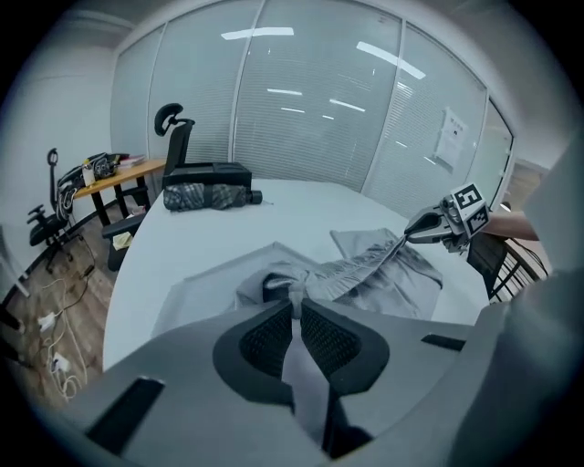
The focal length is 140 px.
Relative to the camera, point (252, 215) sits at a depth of 33cm.
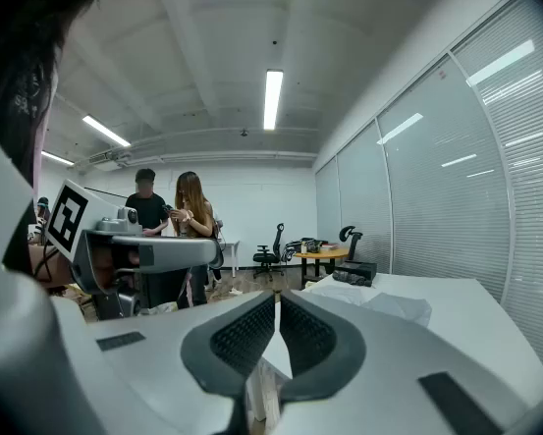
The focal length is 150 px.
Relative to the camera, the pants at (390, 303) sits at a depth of 50cm.
